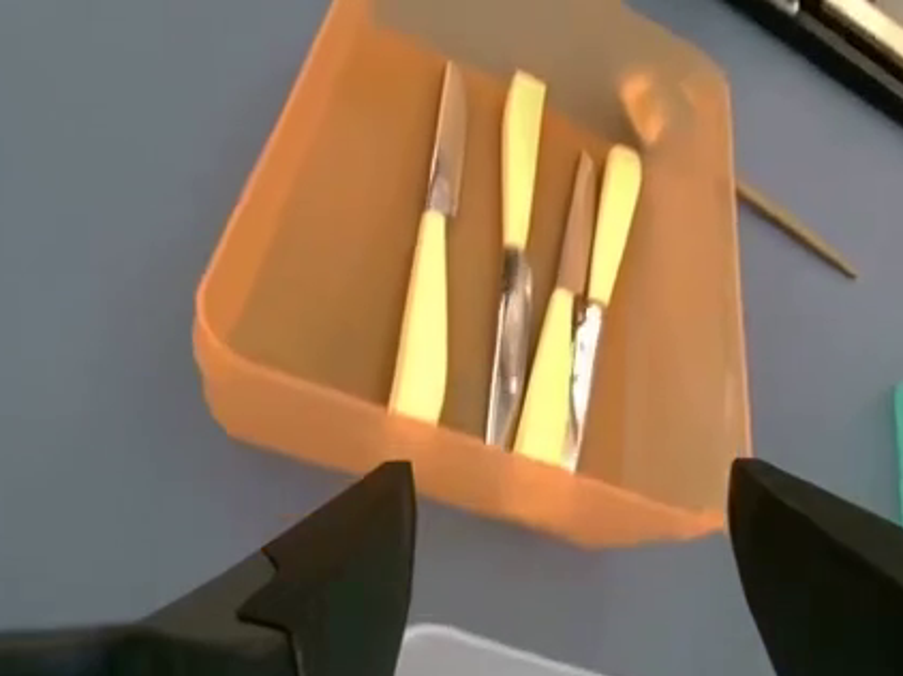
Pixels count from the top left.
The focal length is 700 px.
Q: Which horizontal direction must the orange tray @ [302, 285] itself travel to be centred in the picture?
(A) right (B) left
A: A
Q: Must the yellow-handled knife @ [422, 354] travel right to line up horizontally with the gripper, which stays where it is?
(A) No (B) Yes
A: B
